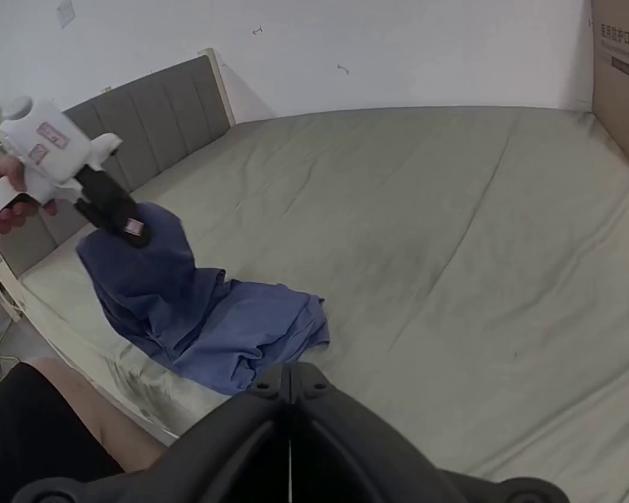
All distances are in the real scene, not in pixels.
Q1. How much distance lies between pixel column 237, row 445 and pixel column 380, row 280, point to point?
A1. 429 mm

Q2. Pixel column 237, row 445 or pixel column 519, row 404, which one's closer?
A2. Pixel column 237, row 445

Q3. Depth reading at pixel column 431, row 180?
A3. 681 mm

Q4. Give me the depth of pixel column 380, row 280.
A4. 485 mm

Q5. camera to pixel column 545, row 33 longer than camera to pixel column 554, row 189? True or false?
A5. True

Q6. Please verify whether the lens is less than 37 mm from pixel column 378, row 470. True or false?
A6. False

